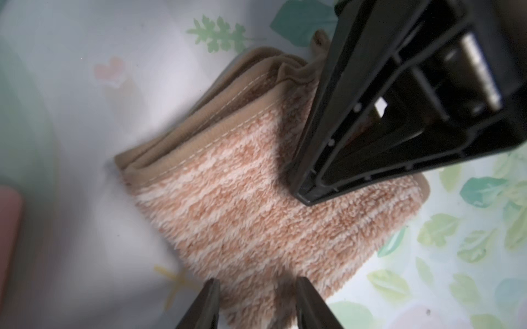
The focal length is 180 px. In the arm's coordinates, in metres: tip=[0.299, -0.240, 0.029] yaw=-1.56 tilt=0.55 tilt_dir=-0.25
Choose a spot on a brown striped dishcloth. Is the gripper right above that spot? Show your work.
Brown striped dishcloth: pixel (207, 189)
Where the gripper would land: (258, 271)
Gap right in the picture ≈ -0.028 m
Gap up in the picture ≈ 0.041 m
Picture right, in the arm's axes = (cos(yaw), sin(yaw)) = (cos(-1.56), sin(-1.56)) = (0.011, -1.000)
Picture up, in the arm's axes = (-sin(yaw), cos(yaw)) = (1.000, 0.011)
Move = gap right × picture right + gap up × picture up = -0.028 × (0.011, -1.000) + 0.041 × (1.000, 0.011) = (0.041, 0.028) m
New position = tip + move = (0.299, -0.240) + (0.041, 0.028) = (0.340, -0.212) m
Distance to move = √(0.041² + 0.028²) = 0.050 m
Lined up (within 0.02 m)? 0.050 ≥ 0.02, so no
